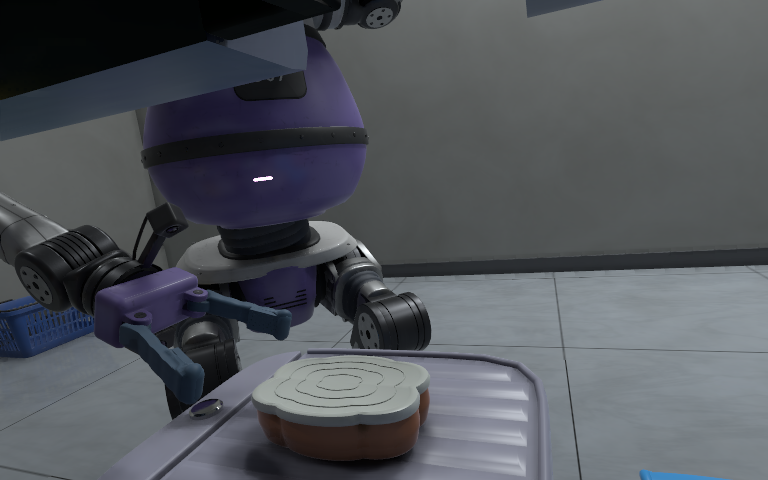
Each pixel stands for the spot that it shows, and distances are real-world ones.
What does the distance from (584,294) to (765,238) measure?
86.3 centimetres

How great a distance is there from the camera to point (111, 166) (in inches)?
107.32

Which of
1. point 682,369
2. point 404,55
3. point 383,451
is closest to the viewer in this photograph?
point 383,451

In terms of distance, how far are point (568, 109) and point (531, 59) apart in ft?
0.98

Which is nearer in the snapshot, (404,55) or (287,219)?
(287,219)

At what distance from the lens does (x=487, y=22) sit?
2073 mm

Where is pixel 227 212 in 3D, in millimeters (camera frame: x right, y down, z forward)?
(-262, -46, 712)

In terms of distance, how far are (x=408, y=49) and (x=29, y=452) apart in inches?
86.25

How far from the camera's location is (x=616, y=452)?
0.86m

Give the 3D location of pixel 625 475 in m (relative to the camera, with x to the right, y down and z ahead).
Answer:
(0.457, 0.445, 0.803)

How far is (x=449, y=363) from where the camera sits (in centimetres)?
43.8

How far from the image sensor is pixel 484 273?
230.8cm

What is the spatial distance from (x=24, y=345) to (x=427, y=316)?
78.77 inches

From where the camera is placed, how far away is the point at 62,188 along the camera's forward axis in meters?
2.44

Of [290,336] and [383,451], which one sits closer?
[383,451]

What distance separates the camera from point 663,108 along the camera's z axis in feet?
6.24

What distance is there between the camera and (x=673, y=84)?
73.72 inches

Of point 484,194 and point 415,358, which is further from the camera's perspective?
point 484,194

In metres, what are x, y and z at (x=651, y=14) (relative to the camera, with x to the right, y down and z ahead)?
(1.165, -0.982, 1.850)

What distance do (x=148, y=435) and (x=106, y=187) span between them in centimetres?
208.5

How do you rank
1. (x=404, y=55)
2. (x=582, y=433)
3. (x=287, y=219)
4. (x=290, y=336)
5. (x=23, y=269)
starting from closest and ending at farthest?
(x=23, y=269) → (x=287, y=219) → (x=582, y=433) → (x=290, y=336) → (x=404, y=55)

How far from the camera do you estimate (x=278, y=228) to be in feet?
2.85

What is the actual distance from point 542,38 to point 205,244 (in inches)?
72.12
